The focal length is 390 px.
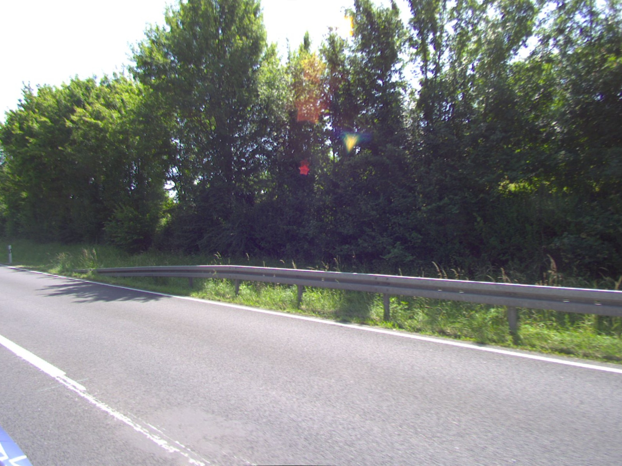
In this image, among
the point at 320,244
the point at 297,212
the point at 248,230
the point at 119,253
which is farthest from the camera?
the point at 119,253

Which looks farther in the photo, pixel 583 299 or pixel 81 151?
pixel 81 151

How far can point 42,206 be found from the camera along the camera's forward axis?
34010 mm

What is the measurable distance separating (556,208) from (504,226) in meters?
1.09

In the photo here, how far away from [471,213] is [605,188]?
8.77 feet

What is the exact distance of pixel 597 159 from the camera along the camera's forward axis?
812 cm

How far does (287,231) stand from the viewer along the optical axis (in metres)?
13.9

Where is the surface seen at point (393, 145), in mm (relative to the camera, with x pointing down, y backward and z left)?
(-2244, -10335, -2159)

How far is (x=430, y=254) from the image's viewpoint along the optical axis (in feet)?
33.9

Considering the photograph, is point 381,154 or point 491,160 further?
point 381,154

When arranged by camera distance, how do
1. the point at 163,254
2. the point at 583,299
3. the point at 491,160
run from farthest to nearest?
the point at 163,254
the point at 491,160
the point at 583,299

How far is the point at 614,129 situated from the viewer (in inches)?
303

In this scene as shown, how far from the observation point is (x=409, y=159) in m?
10.4

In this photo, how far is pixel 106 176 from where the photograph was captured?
2348 centimetres

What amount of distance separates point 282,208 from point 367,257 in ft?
12.7

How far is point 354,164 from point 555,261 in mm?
5601

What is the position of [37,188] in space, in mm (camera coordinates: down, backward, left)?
(-3742, -32228, 23379)

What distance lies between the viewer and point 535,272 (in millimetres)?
8689

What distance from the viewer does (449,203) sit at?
965 cm

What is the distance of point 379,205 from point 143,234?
1477 cm

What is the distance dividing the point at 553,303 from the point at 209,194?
553 inches

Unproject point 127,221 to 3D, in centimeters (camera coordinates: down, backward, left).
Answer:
(-62, -2069, 998)

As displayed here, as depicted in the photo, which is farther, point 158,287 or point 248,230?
point 248,230
